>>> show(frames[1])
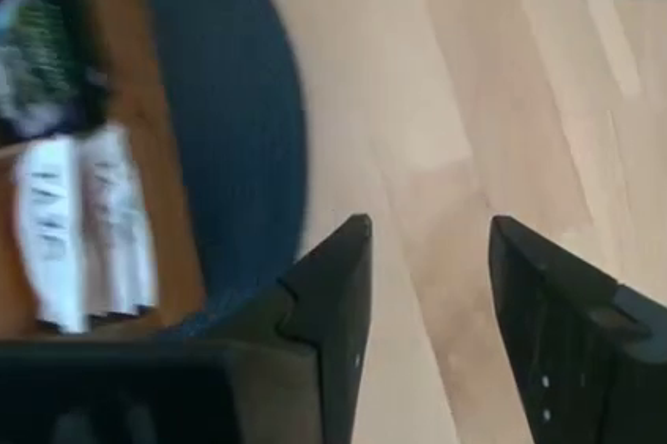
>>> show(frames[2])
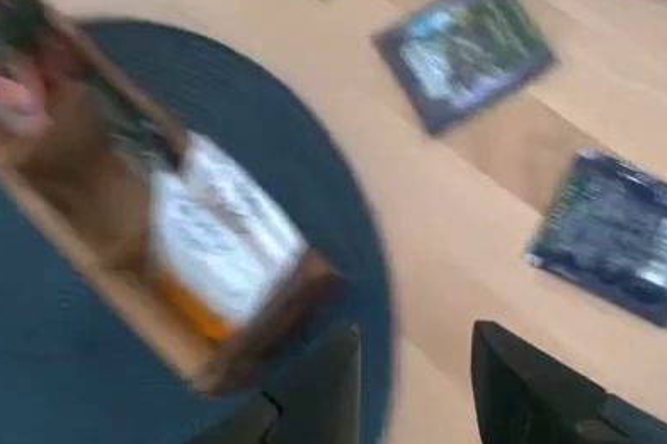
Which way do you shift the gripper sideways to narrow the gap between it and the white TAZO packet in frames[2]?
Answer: left
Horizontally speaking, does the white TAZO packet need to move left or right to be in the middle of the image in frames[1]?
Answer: right
